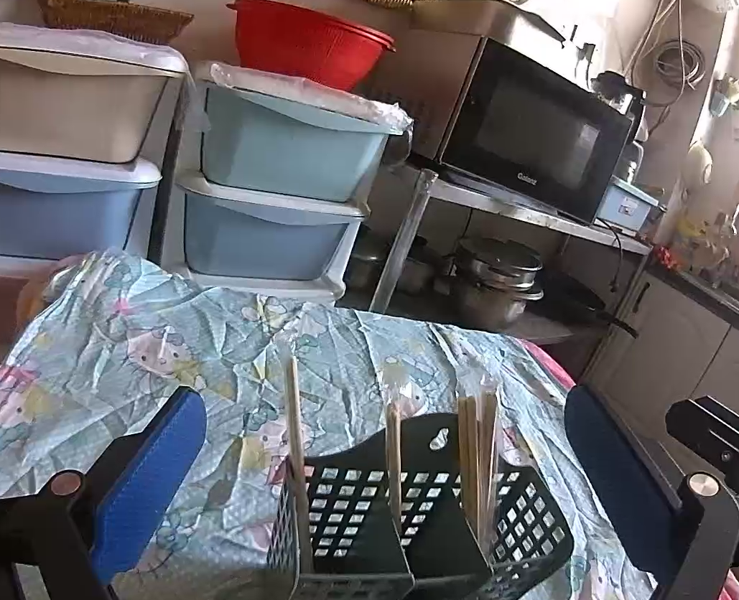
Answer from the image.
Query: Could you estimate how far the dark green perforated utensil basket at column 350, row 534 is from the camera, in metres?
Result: About 0.273 m
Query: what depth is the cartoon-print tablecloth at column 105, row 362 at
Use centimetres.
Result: About 38.7 cm
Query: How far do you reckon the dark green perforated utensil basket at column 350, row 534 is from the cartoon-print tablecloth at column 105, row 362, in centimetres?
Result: About 29.2 cm
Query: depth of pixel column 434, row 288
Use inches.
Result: About 47.1 in
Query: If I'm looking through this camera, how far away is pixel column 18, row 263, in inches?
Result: About 20.1 in
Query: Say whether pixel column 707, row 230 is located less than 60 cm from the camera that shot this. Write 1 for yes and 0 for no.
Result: 0
